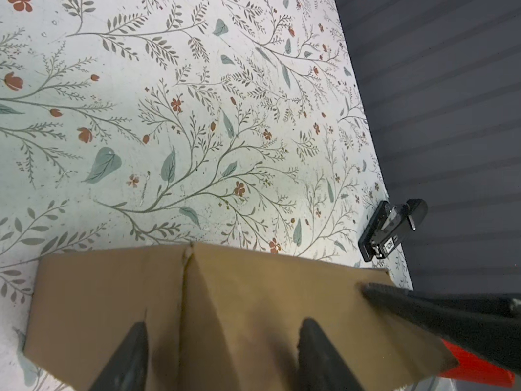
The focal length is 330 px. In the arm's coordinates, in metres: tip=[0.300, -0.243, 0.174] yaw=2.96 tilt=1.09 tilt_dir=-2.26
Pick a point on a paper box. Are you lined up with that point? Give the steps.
Paper box: pixel (223, 303)
Spot straight below the gripper: (221, 337)
Offset right in the image ≈ -0.008 m
Offset up in the image ≈ 0.009 m
Image right, in the arm's axes = (cos(yaw), sin(yaw)) = (cos(2.96), sin(2.96)) = (-0.984, 0.181)
Image up, in the arm's axes = (-sin(yaw), cos(yaw)) = (-0.181, -0.984)
Move = offset right · image right + offset up · image up = -0.008 · (-0.984, 0.181) + 0.009 · (-0.181, -0.984) = (0.006, -0.010) m
Goal = tip + move = (0.300, -0.243) + (0.006, -0.010) = (0.306, -0.253) m
Distance to move = √(0.006² + (-0.010)²) = 0.012 m
Lined up (within 0.02 m)? 0.012 < 0.02, so yes
